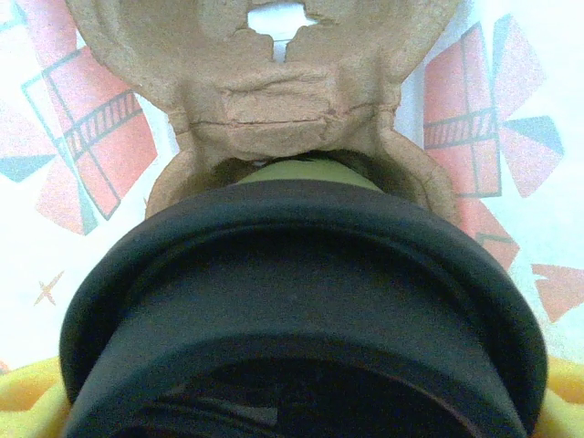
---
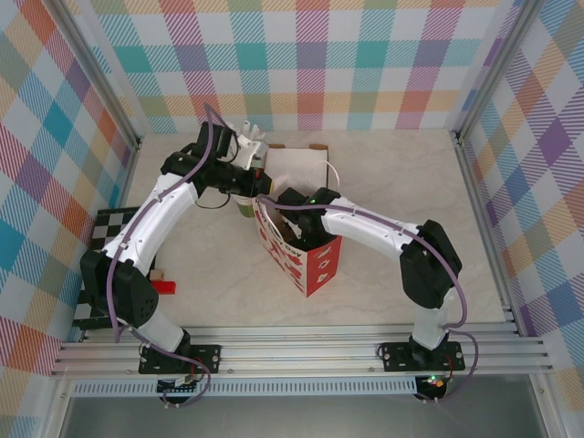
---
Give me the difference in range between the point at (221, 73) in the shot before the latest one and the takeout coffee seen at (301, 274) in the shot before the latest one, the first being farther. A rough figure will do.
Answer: ~7 centimetres
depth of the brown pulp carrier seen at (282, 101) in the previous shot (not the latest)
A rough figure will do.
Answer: ~12 centimetres
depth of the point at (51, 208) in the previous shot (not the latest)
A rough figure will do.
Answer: ~17 centimetres
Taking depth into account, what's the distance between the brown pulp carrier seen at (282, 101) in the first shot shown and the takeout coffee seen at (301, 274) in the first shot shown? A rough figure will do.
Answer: ~8 centimetres
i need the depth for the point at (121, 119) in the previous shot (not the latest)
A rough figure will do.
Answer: ~15 centimetres
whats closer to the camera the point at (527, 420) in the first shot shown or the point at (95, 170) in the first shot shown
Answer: the point at (527, 420) in the first shot shown
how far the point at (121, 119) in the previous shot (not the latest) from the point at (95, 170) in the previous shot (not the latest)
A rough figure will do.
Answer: ~3 centimetres
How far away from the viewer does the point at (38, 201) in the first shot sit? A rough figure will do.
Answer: ~17 centimetres
